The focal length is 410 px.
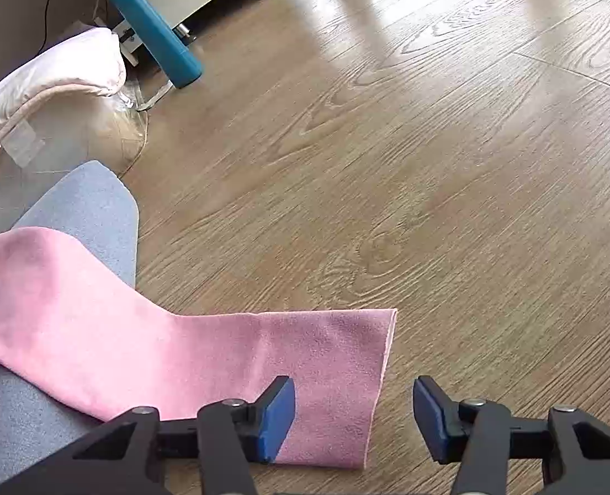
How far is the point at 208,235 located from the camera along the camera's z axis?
12.90 inches

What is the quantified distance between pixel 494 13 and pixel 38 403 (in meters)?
0.516

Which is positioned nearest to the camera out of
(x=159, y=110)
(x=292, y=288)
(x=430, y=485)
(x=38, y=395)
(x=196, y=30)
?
(x=430, y=485)

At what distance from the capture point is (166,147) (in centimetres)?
52.4

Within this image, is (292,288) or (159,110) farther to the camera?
(159,110)

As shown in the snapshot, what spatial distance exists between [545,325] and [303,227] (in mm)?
162

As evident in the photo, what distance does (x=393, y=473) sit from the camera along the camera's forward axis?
14.6 centimetres

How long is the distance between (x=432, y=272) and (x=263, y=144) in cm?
23.9

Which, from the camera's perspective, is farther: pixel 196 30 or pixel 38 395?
pixel 196 30

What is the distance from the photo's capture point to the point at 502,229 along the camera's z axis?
0.633ft

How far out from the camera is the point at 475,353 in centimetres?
16.1

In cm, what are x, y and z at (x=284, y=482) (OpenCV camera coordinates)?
(-1.2, 10.6, 16.6)

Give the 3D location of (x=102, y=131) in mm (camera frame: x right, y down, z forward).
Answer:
(-288, -168, 519)

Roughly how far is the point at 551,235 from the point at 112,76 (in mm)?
521

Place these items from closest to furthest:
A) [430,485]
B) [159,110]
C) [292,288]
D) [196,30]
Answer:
[430,485]
[292,288]
[159,110]
[196,30]

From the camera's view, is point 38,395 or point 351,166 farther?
point 351,166

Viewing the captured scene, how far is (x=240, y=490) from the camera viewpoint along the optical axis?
5.7 centimetres

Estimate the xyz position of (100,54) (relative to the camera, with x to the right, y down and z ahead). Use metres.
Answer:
(-0.277, -0.260, 0.458)

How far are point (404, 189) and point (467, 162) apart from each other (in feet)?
0.141

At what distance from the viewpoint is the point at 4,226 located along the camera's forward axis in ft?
1.649

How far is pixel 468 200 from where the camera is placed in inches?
8.48

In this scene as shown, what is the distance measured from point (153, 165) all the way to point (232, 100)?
0.430 feet

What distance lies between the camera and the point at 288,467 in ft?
0.559
